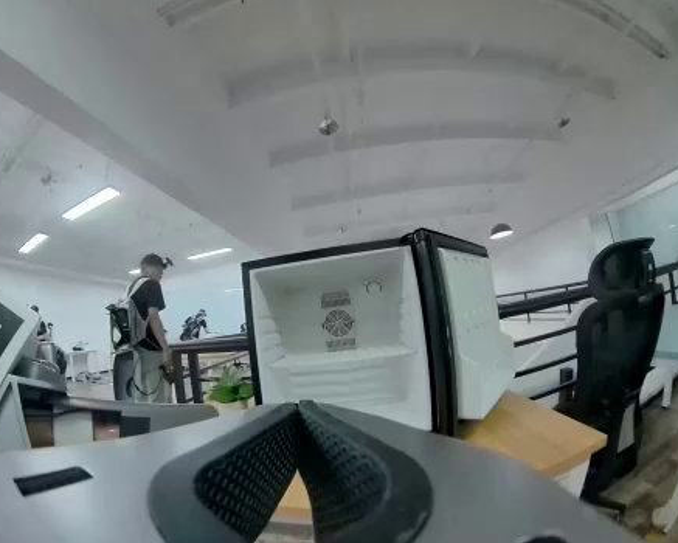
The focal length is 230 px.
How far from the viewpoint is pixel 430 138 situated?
3.201m

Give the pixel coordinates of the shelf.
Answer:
(346,352)

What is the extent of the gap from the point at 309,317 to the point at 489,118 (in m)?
3.943

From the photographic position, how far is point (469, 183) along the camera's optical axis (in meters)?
4.184

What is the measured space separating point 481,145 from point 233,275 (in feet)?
18.061

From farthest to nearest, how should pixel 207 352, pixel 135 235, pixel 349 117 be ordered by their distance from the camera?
pixel 135 235 → pixel 349 117 → pixel 207 352

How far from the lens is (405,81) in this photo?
230.7 centimetres

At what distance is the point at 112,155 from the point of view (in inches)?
36.98

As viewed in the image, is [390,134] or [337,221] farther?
[337,221]

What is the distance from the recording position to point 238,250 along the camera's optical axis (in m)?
4.788

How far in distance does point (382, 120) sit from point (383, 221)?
93.49 inches

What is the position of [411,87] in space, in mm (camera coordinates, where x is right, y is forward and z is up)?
(919, 2394, 2158)

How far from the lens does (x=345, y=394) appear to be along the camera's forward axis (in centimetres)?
65.1

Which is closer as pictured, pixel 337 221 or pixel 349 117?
pixel 349 117

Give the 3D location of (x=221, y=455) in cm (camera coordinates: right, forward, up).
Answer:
(-3.3, 5.3, -5.5)

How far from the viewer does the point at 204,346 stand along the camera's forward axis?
1.206m

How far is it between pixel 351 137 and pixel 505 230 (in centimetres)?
411.0

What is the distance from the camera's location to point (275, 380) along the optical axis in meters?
0.544
